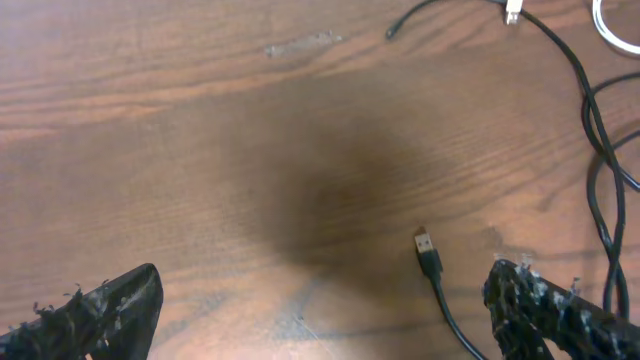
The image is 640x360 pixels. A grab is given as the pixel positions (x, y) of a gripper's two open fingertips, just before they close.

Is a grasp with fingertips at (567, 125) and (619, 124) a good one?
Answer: Yes

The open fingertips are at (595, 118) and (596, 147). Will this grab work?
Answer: No

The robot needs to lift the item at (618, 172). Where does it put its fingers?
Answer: [[581, 137], [611, 137]]

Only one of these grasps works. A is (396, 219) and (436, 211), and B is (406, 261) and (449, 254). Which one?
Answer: B

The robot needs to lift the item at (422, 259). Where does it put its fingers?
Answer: [[406, 268], [450, 254]]

